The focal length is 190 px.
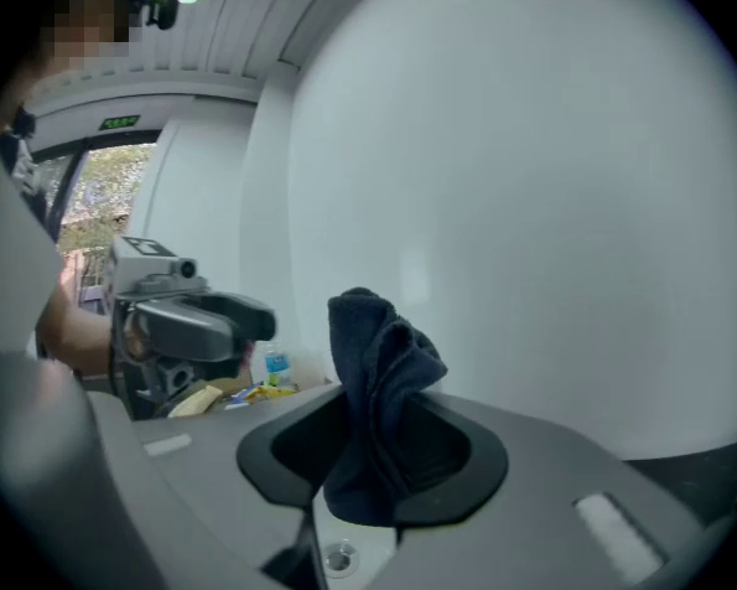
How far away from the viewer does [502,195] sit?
16.3 cm

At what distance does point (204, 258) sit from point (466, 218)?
104.9 cm

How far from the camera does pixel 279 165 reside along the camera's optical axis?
0.702 meters

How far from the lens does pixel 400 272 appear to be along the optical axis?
0.288 metres

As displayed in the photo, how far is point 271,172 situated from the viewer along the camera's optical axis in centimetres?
68.0

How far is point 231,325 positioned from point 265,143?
39.76 inches

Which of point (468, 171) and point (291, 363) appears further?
point (291, 363)

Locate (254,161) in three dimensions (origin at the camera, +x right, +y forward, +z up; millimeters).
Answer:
(-494, 639, 576)

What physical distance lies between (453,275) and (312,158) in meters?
0.606

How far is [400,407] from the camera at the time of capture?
8.5 cm

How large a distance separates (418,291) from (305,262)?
42.9cm

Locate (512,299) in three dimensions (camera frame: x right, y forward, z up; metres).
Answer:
(0.151, 0.167, -0.004)

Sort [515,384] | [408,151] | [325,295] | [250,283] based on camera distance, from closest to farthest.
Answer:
[515,384]
[408,151]
[325,295]
[250,283]

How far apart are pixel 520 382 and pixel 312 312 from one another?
52.2 centimetres

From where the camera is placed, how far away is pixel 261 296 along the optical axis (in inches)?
23.85

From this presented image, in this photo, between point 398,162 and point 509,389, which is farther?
point 398,162

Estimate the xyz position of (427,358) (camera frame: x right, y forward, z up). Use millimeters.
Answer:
(31, 91, -33)

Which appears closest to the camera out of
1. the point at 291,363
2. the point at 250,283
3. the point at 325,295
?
the point at 291,363

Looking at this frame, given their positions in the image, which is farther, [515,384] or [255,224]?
[255,224]

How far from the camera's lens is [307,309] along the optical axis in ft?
1.906

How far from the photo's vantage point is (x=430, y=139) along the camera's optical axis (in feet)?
0.726

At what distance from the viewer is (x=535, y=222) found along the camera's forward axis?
14.1 cm

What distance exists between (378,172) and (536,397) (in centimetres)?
40.9
